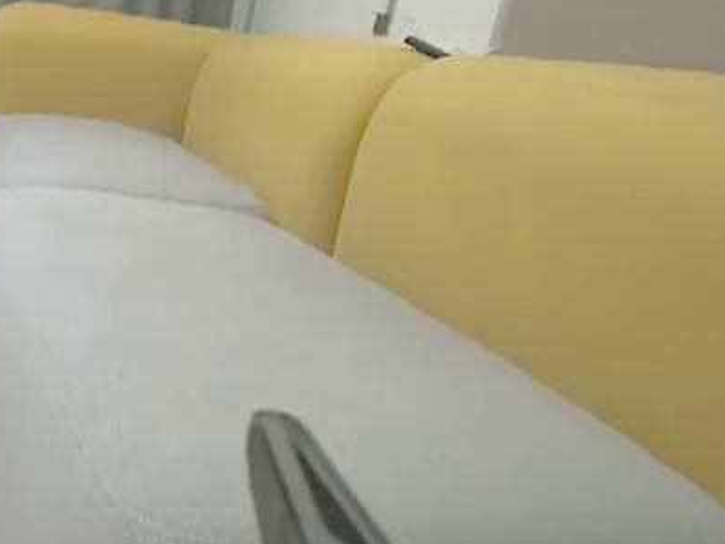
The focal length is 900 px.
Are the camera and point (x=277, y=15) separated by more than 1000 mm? Yes
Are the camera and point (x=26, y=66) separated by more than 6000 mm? No
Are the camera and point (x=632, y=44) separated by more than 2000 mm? No
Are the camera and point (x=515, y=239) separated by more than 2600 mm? No
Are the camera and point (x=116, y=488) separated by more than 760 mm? No
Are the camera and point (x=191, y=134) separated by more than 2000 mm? Yes
